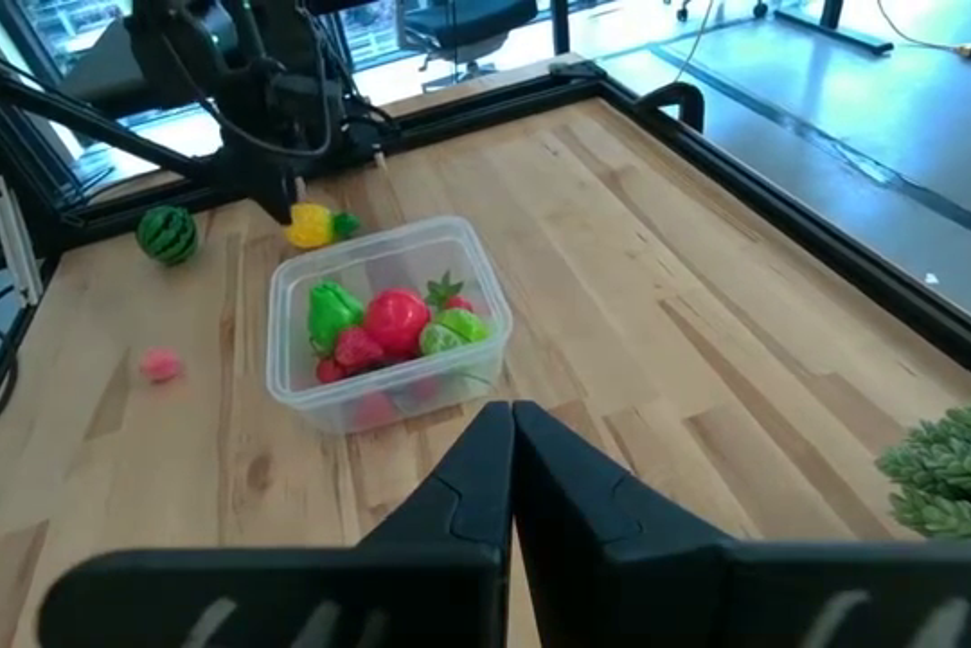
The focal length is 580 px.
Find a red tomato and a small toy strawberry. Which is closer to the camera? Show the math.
Red tomato: pixel (396, 321), depth ≈ 44.0 cm
Small toy strawberry: pixel (443, 297), depth ≈ 49.6 cm
Comparison: 44.0 < 49.6
Answer: red tomato
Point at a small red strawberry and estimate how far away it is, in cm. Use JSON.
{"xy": [360, 353], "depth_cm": 44.2}
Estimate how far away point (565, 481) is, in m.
0.07
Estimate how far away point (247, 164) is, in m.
0.48
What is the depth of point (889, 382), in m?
0.38
